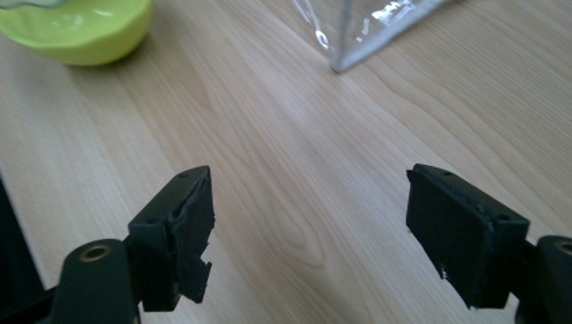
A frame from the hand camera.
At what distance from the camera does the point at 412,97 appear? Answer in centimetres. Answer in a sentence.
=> The distance from the camera to the point at 412,97 is 19.6 centimetres.
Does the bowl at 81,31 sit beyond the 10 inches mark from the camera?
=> No
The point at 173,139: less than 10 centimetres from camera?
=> No
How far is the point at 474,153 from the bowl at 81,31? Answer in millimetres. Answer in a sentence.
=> The 3D distance between the point at 474,153 and the bowl at 81,31 comes to 240 millimetres.
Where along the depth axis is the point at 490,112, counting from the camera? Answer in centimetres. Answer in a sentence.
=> The distance between the lens and the point at 490,112 is 19.2 centimetres.
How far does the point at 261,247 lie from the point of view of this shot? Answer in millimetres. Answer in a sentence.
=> The point at 261,247 lies at roughly 156 millimetres from the camera.
